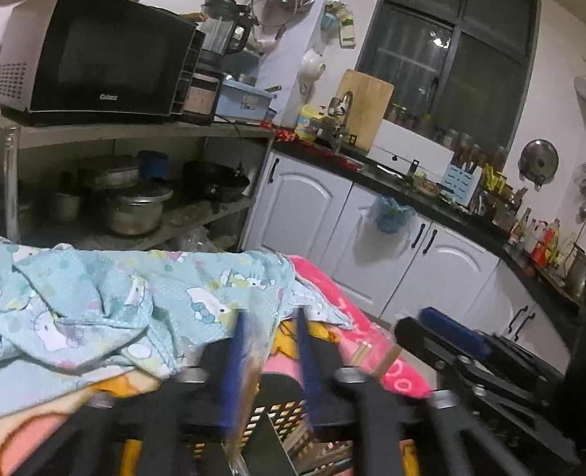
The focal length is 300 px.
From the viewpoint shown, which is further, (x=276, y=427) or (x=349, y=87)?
(x=349, y=87)

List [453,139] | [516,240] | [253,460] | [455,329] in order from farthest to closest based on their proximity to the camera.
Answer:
1. [453,139]
2. [516,240]
3. [253,460]
4. [455,329]

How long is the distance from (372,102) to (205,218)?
1259 millimetres

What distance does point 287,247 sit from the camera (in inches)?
60.63

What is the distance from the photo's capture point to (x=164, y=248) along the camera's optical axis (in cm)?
97.3

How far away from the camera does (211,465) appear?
0.201 m

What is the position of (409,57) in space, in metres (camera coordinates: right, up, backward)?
(0.835, 1.254, -1.695)

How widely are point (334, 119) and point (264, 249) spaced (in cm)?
83.9

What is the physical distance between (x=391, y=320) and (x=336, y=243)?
508mm

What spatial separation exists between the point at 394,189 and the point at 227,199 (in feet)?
2.445

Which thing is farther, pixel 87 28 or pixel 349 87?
pixel 349 87

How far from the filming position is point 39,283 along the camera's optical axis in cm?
29.9

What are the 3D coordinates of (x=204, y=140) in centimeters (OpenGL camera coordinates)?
(-45.8, 51.7, -147.8)

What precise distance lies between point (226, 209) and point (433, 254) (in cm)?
97.0

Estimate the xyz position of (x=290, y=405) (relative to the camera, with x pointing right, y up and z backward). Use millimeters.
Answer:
(1, -151, -241)

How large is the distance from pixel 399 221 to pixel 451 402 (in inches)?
49.75

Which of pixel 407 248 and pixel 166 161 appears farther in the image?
pixel 407 248

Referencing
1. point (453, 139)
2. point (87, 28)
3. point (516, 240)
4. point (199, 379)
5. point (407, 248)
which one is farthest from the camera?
point (453, 139)

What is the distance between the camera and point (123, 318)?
0.321 meters

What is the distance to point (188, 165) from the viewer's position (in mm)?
1310

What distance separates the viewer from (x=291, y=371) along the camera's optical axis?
412 mm

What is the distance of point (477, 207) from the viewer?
1.575 metres

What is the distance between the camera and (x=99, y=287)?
340 millimetres
